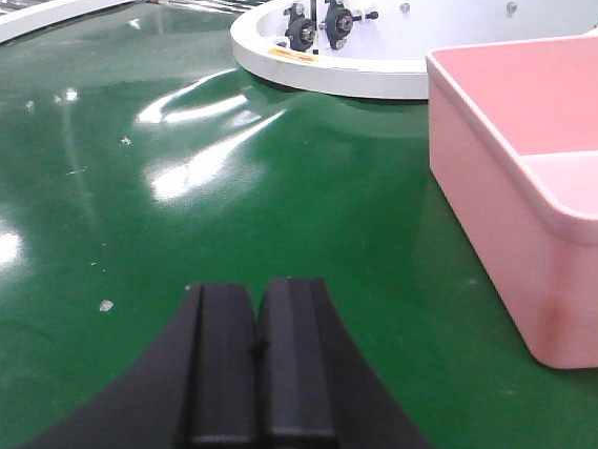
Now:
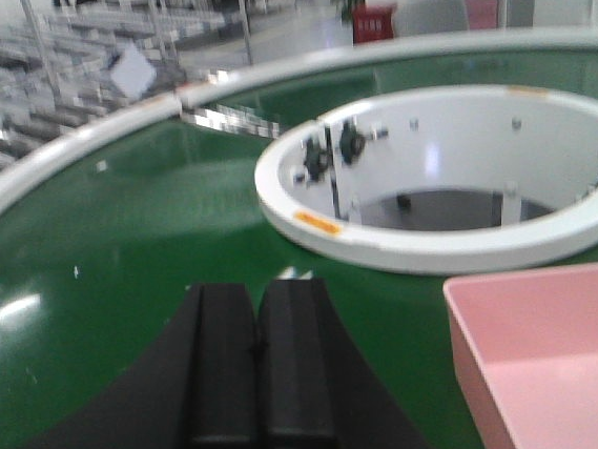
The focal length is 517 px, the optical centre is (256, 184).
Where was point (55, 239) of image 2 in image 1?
[11, 82]
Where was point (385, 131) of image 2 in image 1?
[374, 13]
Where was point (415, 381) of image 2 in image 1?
[388, 176]
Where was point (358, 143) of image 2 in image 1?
[345, 21]
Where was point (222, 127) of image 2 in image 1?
[201, 7]
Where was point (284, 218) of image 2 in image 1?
[258, 55]
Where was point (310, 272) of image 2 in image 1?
[284, 104]
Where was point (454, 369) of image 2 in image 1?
[431, 166]
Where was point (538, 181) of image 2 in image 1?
hidden
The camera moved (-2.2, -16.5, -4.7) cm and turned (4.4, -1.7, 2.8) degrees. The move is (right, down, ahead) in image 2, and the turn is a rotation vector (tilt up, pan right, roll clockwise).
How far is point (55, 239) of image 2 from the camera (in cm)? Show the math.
Same point in image 1: (11, 82)
Lens distortion: small
With the camera's turn undone = (11, 82) rotated by (-4.4, 1.7, -2.8) degrees = (29, 135)
Shift in y = 135 − 239 = -104 px
Pixels from centre = 135 − 184 = -49 px
Depth = (focal length × move down − pixels from centre × move ahead) ÷ shift = (517 × (-16.5) − (-49) × (-4.7)) ÷ (-104) = (-8530.5 − 230.3) ÷ (-104) = -8760.8 ÷ (-104) = 84.2 cm
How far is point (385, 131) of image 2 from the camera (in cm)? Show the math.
Same point in image 1: (374, 13)
Lens distortion: small
With the camera's turn undone = (374, 13) rotated by (-4.4, 1.7, -2.8) degrees = (380, 49)
Shift in y = 49 − 131 = -82 px
Pixels from centre = 49 − 184 = -135 px
Depth = (focal length × move down − pixels from centre × move ahead) ÷ shift = (517 × (-16.5) − (-135) × (-4.7)) ÷ (-82) = (-8530.5 − 634.5) ÷ (-82) = -9165 ÷ (-82) = 111.8 cm
